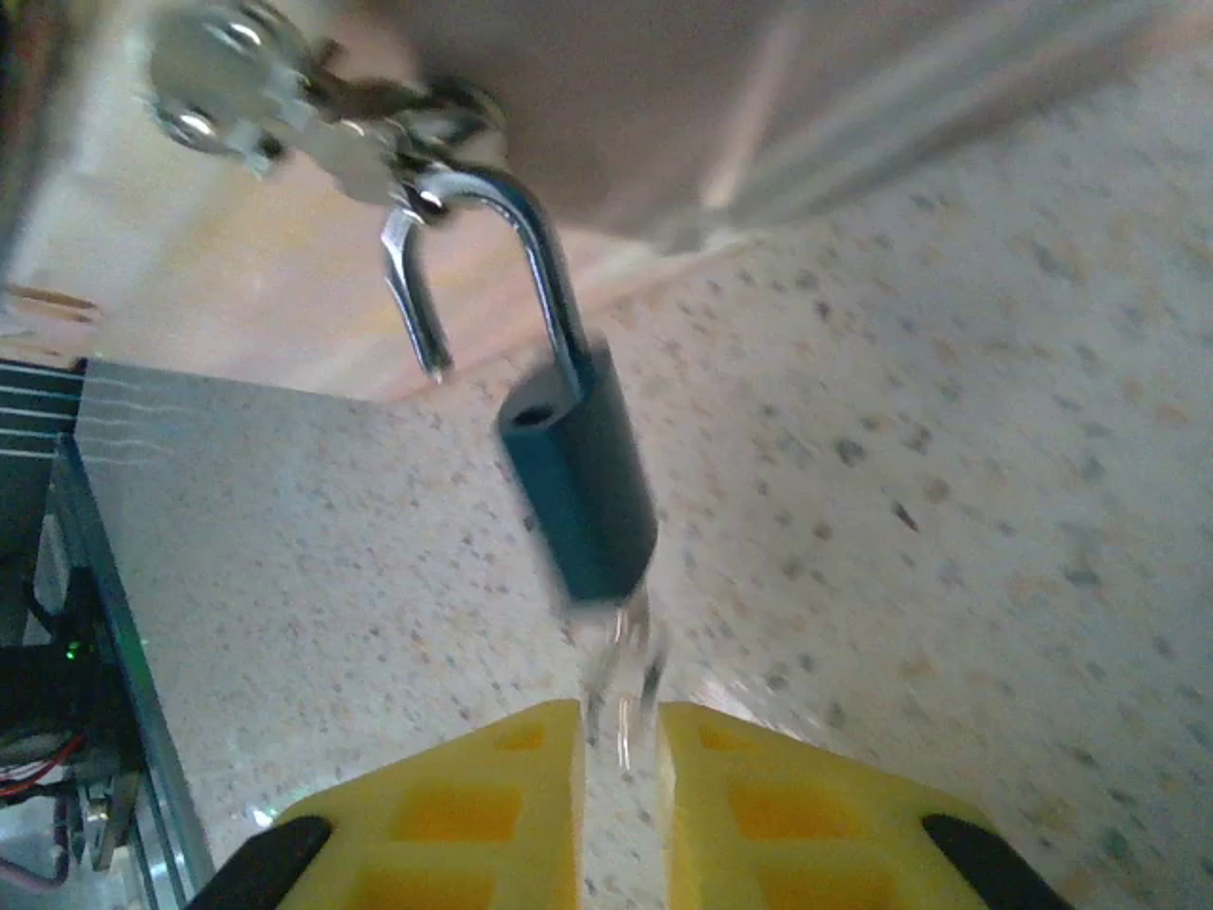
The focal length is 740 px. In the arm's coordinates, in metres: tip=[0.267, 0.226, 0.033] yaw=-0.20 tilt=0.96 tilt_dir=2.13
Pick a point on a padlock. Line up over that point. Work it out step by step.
Padlock: at (579, 484)
Spot straight below the gripper: (742, 713)
Gap right in the picture: about 0.013 m (measured parallel to the ground, though from here the point appears left of the landing spot)
Gap up in the picture: about 0.028 m
Picture right, in the arm's axes = (cos(yaw), sin(yaw)) = (cos(-0.20), sin(-0.20)) = (0.980, -0.199)
Picture up, in the arm's axes = (-sin(yaw), cos(yaw)) = (0.199, 0.980)
Move = gap right * picture right + gap up * picture up = 0.013 * (0.980, -0.199) + 0.028 * (0.199, 0.980) = (0.018, 0.025) m
New position = tip + move = (0.267, 0.226) + (0.018, 0.025) = (0.285, 0.251) m
Distance to move = sqrt(0.018^2 + 0.025^2) = 0.031 m
Lined up already (within 0.02 m)? 0.031 >= 0.02, so no
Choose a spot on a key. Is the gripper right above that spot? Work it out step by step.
Key: at (353, 156)
Spot straight below the gripper: (742, 713)
Gap right in the picture: about 0.000 m
Gap up in the picture: about 0.062 m
Picture right, in the arm's axes = (cos(yaw), sin(yaw)) = (cos(-0.20), sin(-0.20)) = (0.980, -0.199)
Picture up, in the arm's axes = (-sin(yaw), cos(yaw)) = (0.199, 0.980)
Move = gap right * picture right + gap up * picture up = 0.000 * (0.980, -0.199) + 0.062 * (0.199, 0.980) = (0.012, 0.061) m
New position = tip + move = (0.267, 0.226) + (0.012, 0.061) = (0.279, 0.287) m
Distance to move = sqrt(0.012^2 + 0.061^2) = 0.062 m
Lined up (within 0.02 m)? 0.062 >= 0.02, so no
